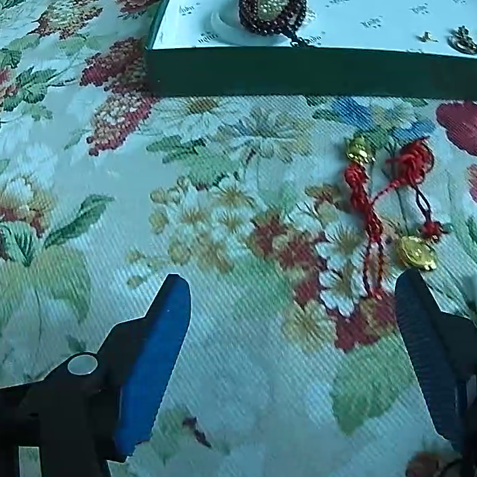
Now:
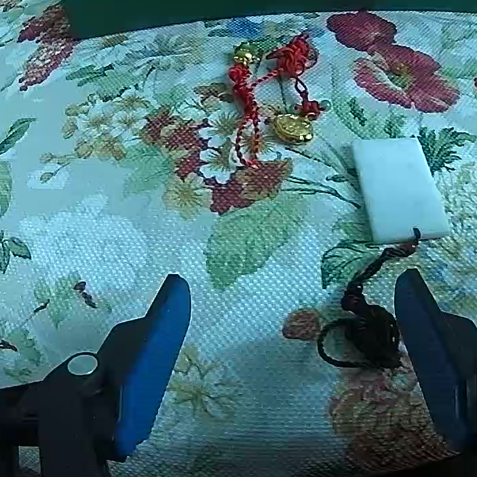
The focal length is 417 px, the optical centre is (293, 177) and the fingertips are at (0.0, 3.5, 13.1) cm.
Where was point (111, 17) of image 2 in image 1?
[201, 80]
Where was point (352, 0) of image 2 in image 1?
[460, 89]
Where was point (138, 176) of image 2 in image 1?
[249, 297]
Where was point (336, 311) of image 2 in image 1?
[453, 452]
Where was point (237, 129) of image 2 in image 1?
[358, 250]
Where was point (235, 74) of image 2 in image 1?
[352, 179]
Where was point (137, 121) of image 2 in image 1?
[242, 225]
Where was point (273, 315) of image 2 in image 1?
[397, 457]
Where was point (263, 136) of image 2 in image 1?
[386, 261]
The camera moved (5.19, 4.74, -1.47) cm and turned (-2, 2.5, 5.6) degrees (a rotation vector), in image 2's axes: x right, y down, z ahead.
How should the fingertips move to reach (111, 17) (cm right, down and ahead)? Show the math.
Same point in image 1: (201, 80)
Lens distortion: too large to triangulate
Depth by eye: about 24.6 cm
Right of the camera: about -12.2 cm
Down from the camera: about -10.7 cm
Offset = (right, down, depth) - fingertips = (-12.2, -10.7, 24.6) - (0.0, 3.5, 13.1) = (-12.2, -14.2, 11.5) cm
Would closing now pinch that exact spot? no
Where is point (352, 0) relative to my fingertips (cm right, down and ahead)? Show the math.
Same point in image 1: (460, 89)
Lens distortion: too large to triangulate
Depth by eye: about 26.9 cm
Right of the camera: about 4.1 cm
Down from the camera: about -12.3 cm
Offset = (right, down, depth) - fingertips = (4.1, -12.3, 26.9) - (0.0, 3.5, 13.1) = (4.1, -15.8, 13.8) cm
Would closing now pinch that exact spot? no
